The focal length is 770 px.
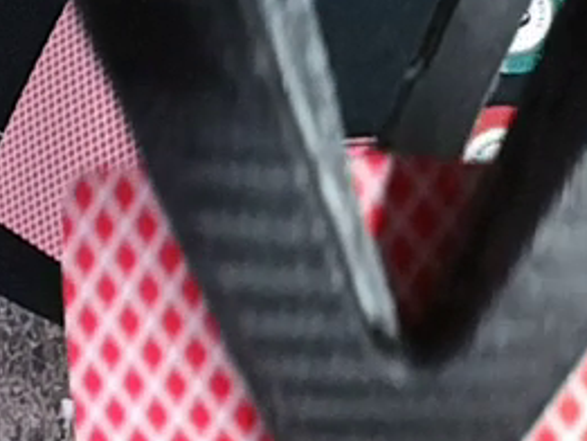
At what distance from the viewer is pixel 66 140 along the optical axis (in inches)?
10.49

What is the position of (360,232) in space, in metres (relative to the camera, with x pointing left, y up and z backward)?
(-0.005, -0.001, -0.052)

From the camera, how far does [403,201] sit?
59 mm

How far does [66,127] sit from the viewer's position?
10.48 inches

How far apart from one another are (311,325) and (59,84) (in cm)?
23.8

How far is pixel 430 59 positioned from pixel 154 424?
0.06m

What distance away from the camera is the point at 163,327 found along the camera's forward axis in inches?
2.55

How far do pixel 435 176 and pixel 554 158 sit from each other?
1.3 cm

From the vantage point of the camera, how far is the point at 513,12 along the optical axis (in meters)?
0.10

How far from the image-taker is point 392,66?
0.24 m

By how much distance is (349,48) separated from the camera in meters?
0.25

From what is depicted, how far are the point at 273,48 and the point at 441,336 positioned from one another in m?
0.02

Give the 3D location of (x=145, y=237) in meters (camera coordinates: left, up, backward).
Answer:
(0.013, -0.001, -0.065)

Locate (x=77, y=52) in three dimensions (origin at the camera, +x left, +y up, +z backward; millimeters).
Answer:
(78, 58, -265)

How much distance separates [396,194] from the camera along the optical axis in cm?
5.9

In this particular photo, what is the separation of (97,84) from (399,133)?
180 mm

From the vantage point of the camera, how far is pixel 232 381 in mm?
64

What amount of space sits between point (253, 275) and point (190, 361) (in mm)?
18
